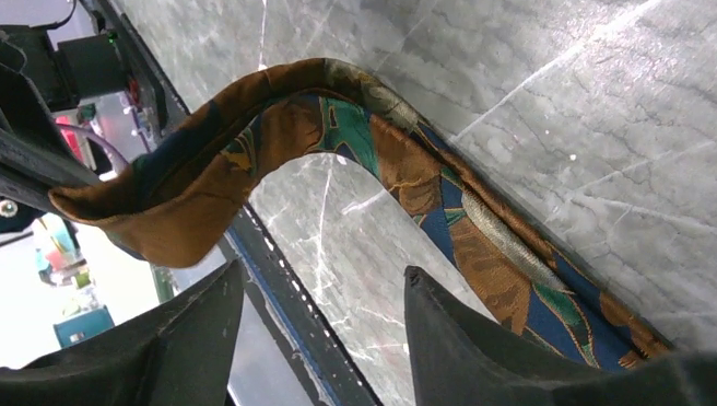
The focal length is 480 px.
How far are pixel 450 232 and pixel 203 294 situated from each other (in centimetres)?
9.4

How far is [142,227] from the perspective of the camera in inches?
5.90

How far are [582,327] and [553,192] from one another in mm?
41

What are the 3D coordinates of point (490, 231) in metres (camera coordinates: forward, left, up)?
(0.160, -0.044, -0.010)

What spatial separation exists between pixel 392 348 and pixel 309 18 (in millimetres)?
178

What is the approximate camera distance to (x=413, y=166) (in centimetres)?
17.8

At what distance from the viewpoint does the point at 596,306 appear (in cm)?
14.1

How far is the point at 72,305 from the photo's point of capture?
8.563 ft

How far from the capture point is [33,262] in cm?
283.9

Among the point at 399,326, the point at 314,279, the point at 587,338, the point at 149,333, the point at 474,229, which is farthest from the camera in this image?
the point at 314,279

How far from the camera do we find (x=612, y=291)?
142 millimetres

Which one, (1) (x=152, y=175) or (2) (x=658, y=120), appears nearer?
(2) (x=658, y=120)

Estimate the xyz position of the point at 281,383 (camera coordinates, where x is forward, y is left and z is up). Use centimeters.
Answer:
(47.8, 8.0, -18.5)

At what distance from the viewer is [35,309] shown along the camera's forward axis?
8.725 feet

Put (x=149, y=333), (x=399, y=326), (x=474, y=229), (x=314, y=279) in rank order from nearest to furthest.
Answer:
1. (x=149, y=333)
2. (x=474, y=229)
3. (x=399, y=326)
4. (x=314, y=279)

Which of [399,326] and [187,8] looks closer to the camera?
[399,326]

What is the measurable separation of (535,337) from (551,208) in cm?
4.2

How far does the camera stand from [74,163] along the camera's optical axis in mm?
167

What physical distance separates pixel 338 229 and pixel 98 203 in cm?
14.0

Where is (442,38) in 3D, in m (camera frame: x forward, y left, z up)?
(0.161, -0.028, 0.055)

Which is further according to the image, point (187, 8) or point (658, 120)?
point (187, 8)

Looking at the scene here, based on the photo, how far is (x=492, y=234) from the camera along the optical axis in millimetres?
160

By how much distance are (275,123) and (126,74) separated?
410mm
